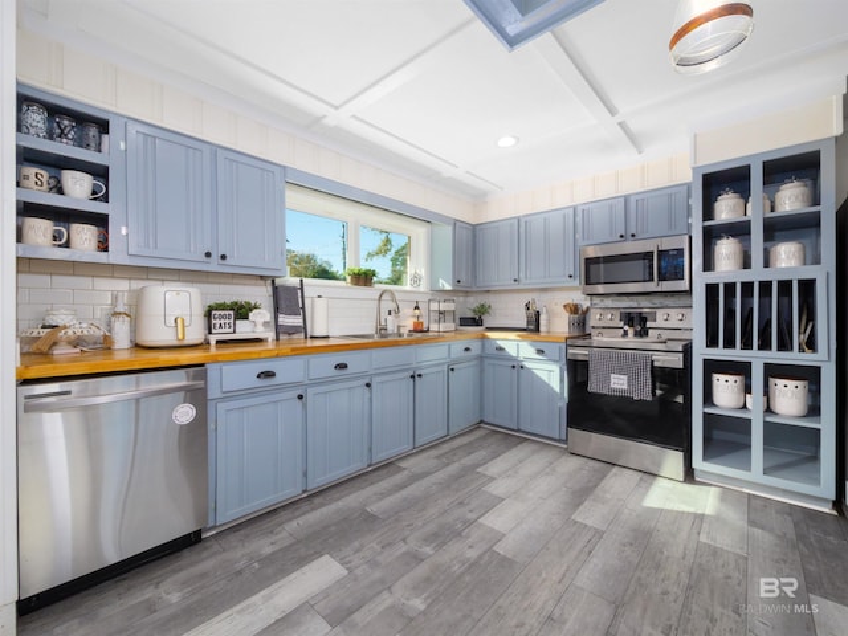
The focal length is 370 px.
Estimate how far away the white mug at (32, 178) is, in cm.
171.5
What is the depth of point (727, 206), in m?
2.432
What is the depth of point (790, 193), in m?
2.217
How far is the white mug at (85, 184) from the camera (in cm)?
180.5
